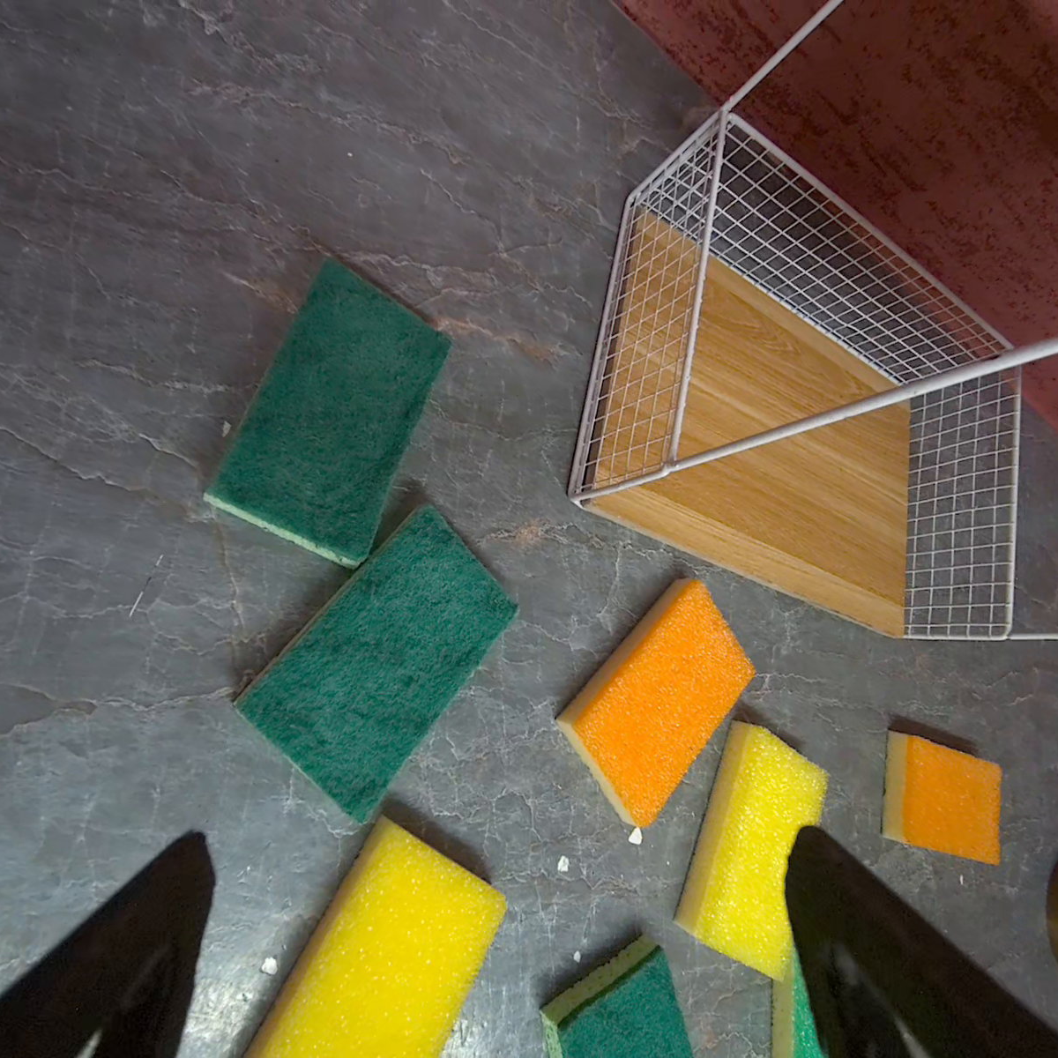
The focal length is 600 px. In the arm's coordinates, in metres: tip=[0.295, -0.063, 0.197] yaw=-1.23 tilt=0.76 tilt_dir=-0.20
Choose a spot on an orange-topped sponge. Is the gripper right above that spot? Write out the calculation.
Orange-topped sponge: pixel (643, 718)
Where the gripper would land: (305, 725)
Offset right in the picture: about 0.175 m
Offset up in the picture: about -0.008 m
Picture right, in the arm's axes = (cos(yaw), sin(yaw)) = (cos(-1.23), sin(-1.23)) = (0.334, -0.942)
Picture up, in the arm's axes = (-sin(yaw), cos(yaw)) = (0.942, 0.334)
Move = offset right * picture right + offset up * picture up = 0.175 * (0.334, -0.942) + (-0.008) * (0.942, 0.334) = (0.051, -0.168) m
Goal = tip + move = (0.295, -0.063) + (0.051, -0.168) = (0.346, -0.231) m
Length of the move = sqrt(0.051^2 + (-0.168)^2) = 0.176 m
Lined up (within 0.02 m)? 0.176 >= 0.02, so no
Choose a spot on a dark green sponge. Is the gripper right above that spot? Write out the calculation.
Dark green sponge: pixel (614, 1016)
Where the gripper would land: (305, 725)
Offset right in the picture: about 0.153 m
Offset up in the picture: about -0.138 m
Picture right, in the arm's axes = (cos(yaw), sin(yaw)) = (cos(-1.23), sin(-1.23)) = (0.334, -0.942)
Picture up, in the arm's axes = (-sin(yaw), cos(yaw)) = (0.942, 0.334)
Move = offset right * picture right + offset up * picture up = 0.153 * (0.334, -0.942) + (-0.138) * (0.942, 0.334) = (-0.079, -0.190) m
Goal = tip + move = (0.295, -0.063) + (-0.079, -0.190) = (0.216, -0.253) m
Length of the move = sqrt((-0.079)^2 + (-0.190)^2) = 0.206 m
Lined up (within 0.02 m)? 0.206 >= 0.02, so no
